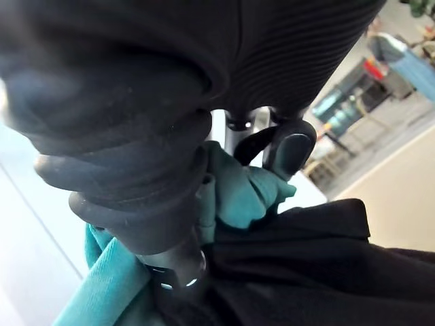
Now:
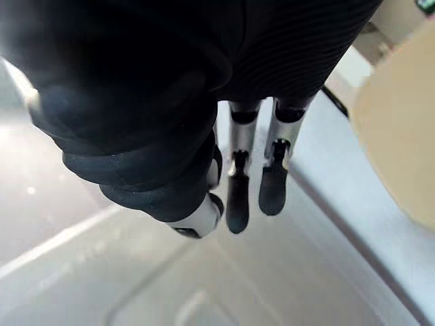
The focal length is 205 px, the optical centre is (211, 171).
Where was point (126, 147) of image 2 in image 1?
on the gripper
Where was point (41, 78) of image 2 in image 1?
on the gripper
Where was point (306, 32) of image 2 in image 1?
on the gripper
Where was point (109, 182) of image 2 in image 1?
on the gripper
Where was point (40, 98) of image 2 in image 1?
on the gripper
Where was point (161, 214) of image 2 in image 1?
on the gripper
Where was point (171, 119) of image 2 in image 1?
on the gripper
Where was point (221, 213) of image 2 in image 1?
on the gripper
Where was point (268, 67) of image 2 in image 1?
on the gripper
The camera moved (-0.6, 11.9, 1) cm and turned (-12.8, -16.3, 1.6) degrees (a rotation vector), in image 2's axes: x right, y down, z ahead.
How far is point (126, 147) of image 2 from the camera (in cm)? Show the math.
In image 1: it moves with the camera, so can't triangulate
Depth ≈ 5.0 cm
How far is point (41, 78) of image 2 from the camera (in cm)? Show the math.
In image 1: it moves with the camera, so can't triangulate
Depth ≈ 4.0 cm
